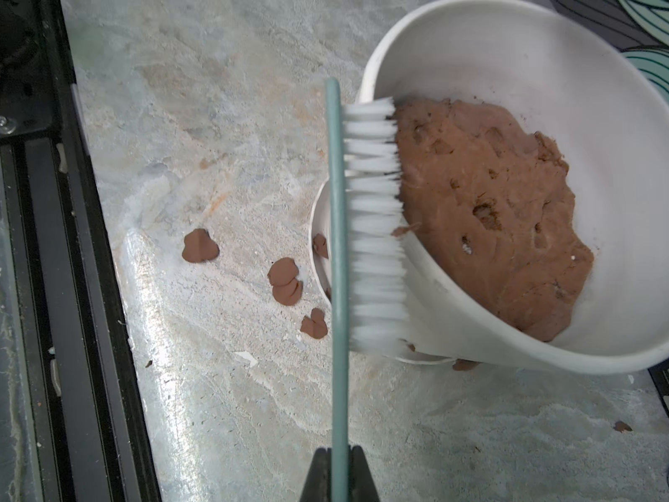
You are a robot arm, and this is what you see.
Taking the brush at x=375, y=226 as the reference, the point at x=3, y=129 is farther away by 13.8cm.
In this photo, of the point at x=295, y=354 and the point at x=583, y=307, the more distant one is the point at x=295, y=354.
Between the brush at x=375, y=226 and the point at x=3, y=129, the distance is 32.9cm.
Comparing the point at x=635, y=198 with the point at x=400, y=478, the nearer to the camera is the point at x=635, y=198.
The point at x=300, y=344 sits 24.6cm from the camera.
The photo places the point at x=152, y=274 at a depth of 23.3cm.
